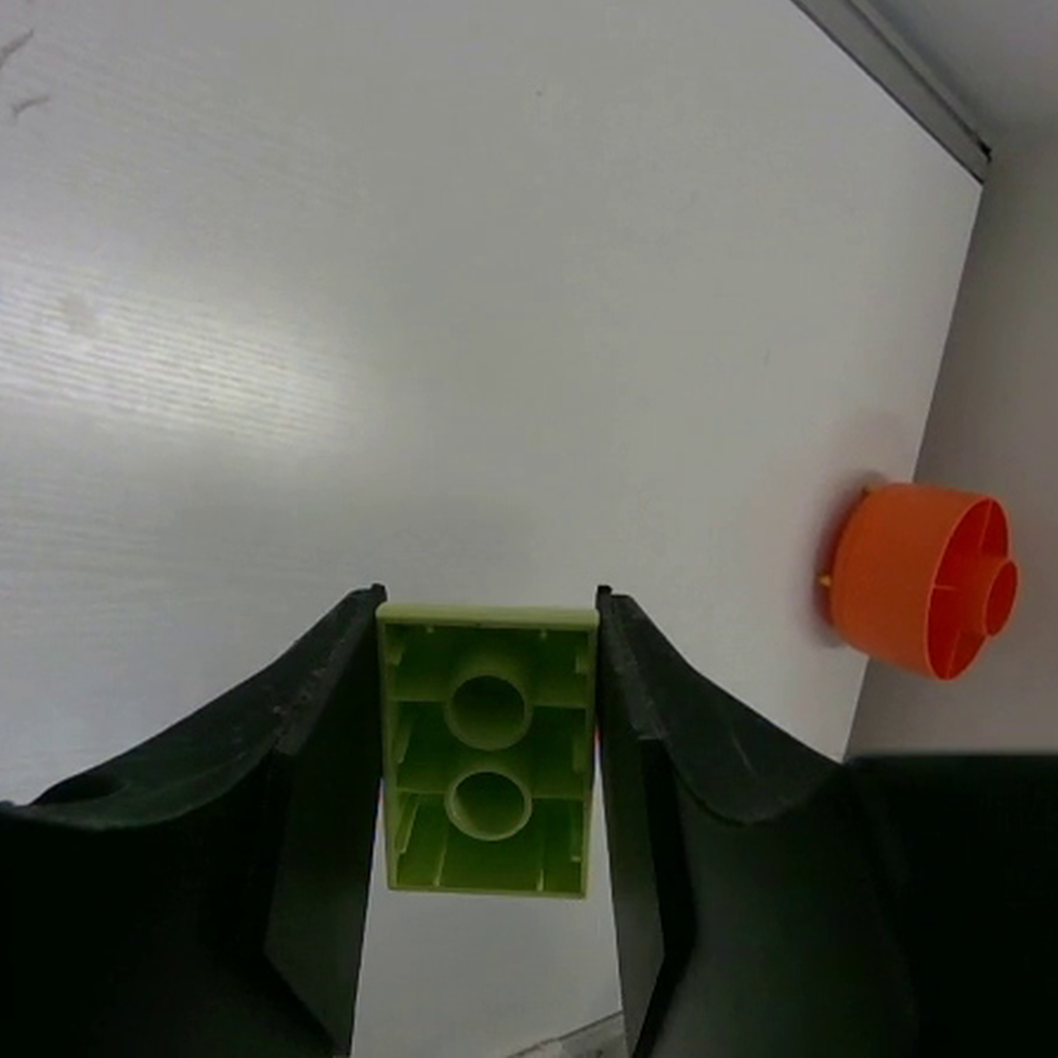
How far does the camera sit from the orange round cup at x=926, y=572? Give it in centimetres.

67.2

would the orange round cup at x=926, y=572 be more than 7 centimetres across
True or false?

True.

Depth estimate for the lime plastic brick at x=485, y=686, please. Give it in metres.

0.143

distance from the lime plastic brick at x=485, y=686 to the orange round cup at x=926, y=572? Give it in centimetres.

60.6

